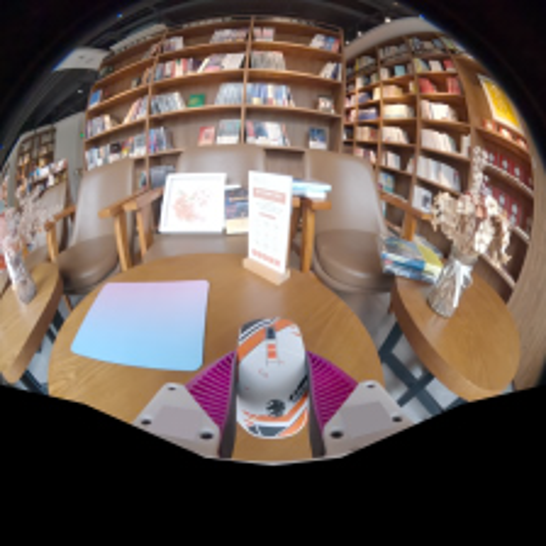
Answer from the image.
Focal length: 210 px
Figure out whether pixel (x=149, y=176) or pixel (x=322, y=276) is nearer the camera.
Pixel (x=322, y=276).
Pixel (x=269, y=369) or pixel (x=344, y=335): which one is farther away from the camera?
Pixel (x=344, y=335).
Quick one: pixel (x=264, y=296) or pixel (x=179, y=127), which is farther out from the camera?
Pixel (x=179, y=127).
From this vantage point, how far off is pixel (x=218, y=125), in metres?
1.603 m.
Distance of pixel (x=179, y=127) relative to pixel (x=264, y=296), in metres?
2.020 m.
